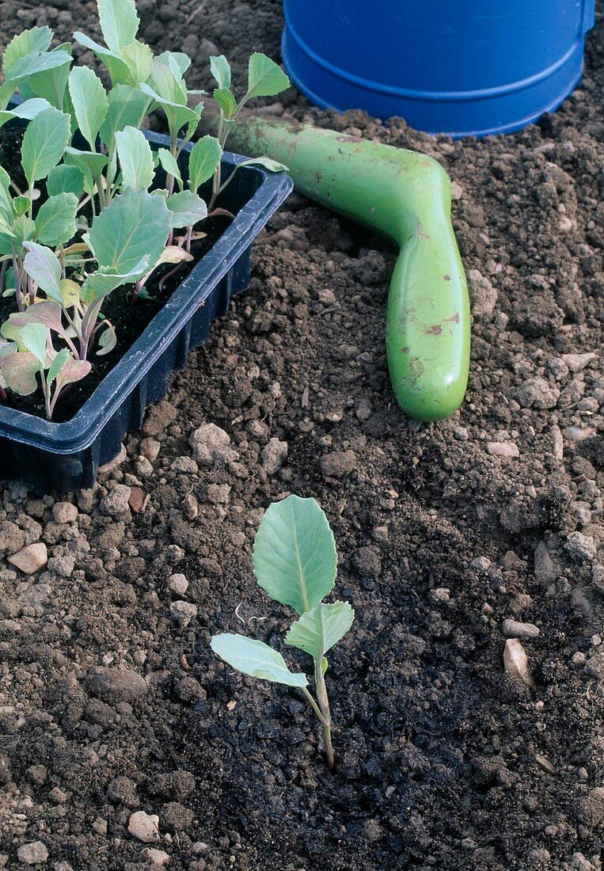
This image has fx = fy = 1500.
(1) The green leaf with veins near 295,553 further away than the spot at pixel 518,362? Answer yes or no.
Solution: no
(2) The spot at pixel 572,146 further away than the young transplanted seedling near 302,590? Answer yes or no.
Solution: yes
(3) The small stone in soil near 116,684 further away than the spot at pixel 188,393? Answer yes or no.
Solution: no
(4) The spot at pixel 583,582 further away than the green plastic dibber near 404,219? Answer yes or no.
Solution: no
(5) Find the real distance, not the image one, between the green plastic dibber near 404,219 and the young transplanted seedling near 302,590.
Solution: roughly 26.3 centimeters
